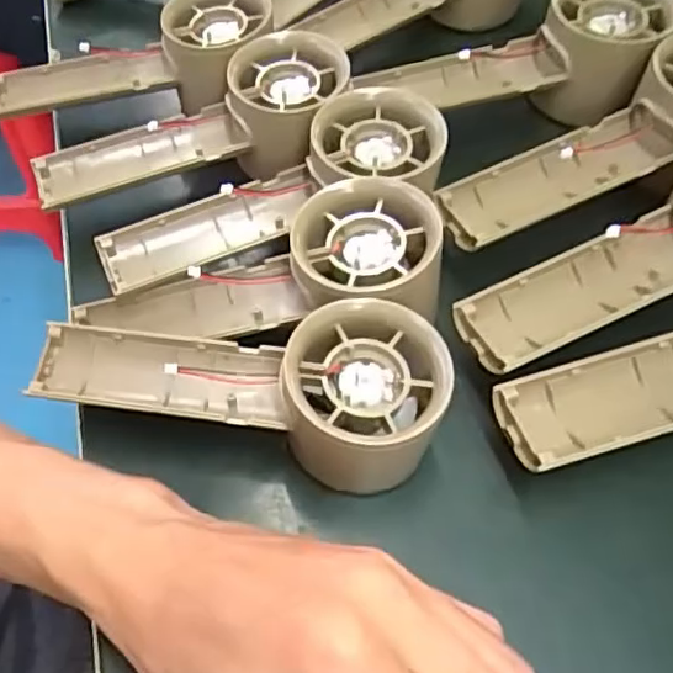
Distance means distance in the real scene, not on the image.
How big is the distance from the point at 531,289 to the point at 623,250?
0.139 ft

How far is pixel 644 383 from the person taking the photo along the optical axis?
30.3cm

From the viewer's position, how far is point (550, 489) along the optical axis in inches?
11.80

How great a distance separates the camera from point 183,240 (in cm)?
32.7

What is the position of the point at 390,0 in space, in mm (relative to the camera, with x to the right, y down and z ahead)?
(28, -191, 419)

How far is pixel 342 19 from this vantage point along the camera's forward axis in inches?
16.21

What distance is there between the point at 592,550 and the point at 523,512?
25 millimetres

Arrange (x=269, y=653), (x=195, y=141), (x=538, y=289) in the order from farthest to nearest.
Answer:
1. (x=195, y=141)
2. (x=538, y=289)
3. (x=269, y=653)

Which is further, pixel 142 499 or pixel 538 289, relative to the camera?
pixel 538 289

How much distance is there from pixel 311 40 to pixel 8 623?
35.5 cm

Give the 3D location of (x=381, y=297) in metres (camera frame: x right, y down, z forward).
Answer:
(0.014, -0.015, 0.277)

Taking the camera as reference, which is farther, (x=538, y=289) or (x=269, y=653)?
(x=538, y=289)

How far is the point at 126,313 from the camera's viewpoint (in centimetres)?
31.8

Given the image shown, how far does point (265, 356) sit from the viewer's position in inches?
11.47

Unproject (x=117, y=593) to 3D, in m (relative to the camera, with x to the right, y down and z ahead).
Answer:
(-0.068, 0.079, 0.221)

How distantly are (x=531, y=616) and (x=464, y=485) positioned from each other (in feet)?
0.158

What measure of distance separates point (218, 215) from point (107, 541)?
16.0 centimetres

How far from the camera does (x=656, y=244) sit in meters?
0.330

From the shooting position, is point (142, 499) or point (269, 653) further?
point (142, 499)

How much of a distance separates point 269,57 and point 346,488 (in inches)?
8.25

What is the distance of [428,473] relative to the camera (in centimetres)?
29.6

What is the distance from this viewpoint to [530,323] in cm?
31.8

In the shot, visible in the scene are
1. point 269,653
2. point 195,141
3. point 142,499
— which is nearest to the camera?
point 269,653
